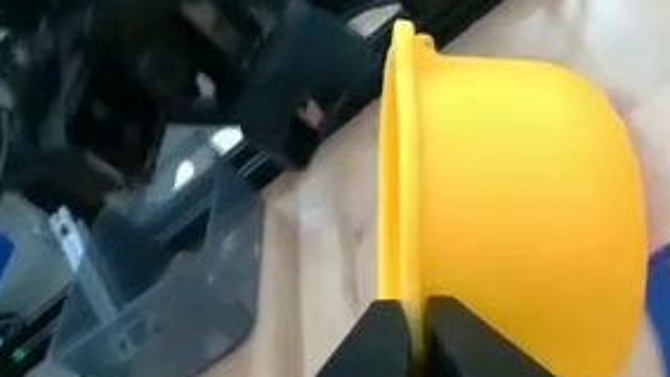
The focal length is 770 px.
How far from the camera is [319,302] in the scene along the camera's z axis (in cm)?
49.3

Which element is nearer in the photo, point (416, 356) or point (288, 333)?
point (416, 356)

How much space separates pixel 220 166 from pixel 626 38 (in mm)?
320

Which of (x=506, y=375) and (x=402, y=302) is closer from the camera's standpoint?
(x=506, y=375)

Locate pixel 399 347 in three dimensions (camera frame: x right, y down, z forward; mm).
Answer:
(7, 18, 87)

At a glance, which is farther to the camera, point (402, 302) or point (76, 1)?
point (76, 1)

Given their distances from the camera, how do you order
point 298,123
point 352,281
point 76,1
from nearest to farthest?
point 76,1 < point 298,123 < point 352,281

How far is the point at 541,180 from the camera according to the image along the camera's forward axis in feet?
0.38

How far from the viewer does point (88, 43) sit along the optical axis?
281 mm

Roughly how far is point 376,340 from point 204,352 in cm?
45.8

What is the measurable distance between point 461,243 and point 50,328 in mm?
748

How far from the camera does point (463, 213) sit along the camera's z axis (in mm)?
112

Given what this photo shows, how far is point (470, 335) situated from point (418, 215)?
23mm

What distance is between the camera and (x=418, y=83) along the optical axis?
12.4 cm

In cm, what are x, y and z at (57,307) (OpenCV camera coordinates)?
(-29.2, 12.6, 79.5)

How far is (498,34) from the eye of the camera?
554 millimetres

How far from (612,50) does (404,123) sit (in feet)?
1.23

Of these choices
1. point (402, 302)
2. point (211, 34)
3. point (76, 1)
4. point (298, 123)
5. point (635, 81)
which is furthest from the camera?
point (635, 81)

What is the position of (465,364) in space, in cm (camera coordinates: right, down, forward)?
(1.4, 1.9, 8.2)

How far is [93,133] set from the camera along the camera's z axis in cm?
29.1

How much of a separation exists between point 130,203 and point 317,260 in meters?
0.24

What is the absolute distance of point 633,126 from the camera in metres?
0.40

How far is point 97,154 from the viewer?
293mm
